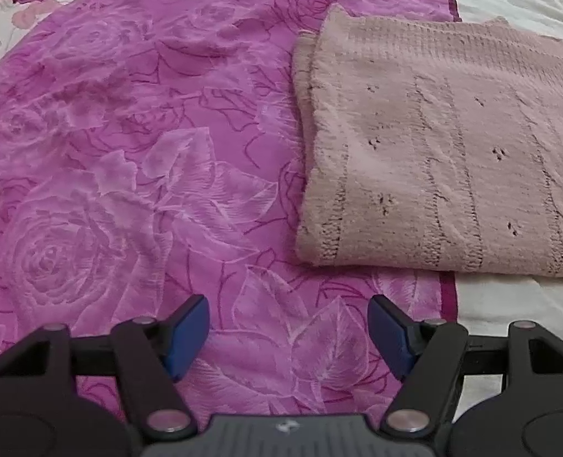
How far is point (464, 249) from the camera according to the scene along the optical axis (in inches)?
7.32

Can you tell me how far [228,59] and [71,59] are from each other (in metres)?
0.144

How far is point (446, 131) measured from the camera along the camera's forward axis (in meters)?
0.226

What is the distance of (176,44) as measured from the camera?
28.9cm

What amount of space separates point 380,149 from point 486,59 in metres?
0.158

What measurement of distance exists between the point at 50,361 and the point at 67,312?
0.411 feet

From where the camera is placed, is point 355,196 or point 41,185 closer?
point 355,196

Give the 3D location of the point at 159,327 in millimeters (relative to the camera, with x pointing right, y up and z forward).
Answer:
(-32, -26, 102)

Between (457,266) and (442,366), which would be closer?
(442,366)

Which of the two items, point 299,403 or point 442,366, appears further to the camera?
point 299,403

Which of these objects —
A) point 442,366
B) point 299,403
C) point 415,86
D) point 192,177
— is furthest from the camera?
point 415,86

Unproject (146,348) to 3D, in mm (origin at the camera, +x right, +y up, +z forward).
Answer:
(-30, -27, 86)

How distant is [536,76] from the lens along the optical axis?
27.3 centimetres

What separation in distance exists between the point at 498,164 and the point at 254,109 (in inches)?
6.15

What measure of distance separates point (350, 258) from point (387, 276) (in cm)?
2.2

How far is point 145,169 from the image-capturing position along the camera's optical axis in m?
0.228

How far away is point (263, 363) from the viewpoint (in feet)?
0.567

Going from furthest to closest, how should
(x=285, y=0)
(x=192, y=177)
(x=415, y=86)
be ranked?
(x=285, y=0) > (x=415, y=86) > (x=192, y=177)

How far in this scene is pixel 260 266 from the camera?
19.8 centimetres

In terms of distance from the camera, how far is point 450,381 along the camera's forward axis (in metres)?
0.071

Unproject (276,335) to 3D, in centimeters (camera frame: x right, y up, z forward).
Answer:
(-0.2, -4.8, 18.0)

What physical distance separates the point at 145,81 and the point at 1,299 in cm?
18.2

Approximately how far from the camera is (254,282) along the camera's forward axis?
193 millimetres
